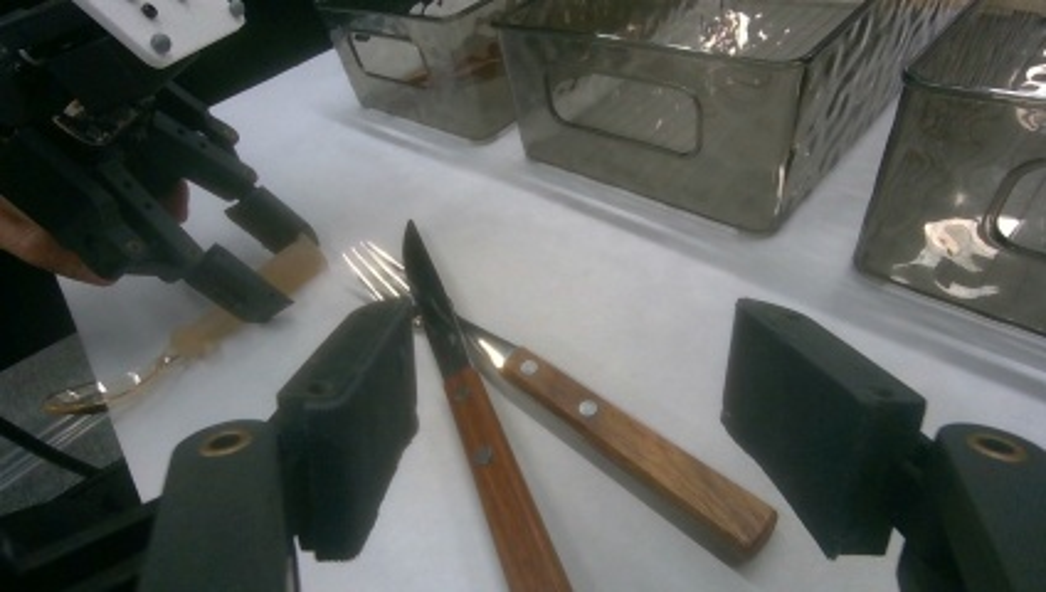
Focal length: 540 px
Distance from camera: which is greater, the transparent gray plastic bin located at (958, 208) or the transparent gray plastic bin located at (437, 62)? the transparent gray plastic bin located at (437, 62)
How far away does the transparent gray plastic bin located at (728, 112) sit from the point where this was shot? ~7.9 inches
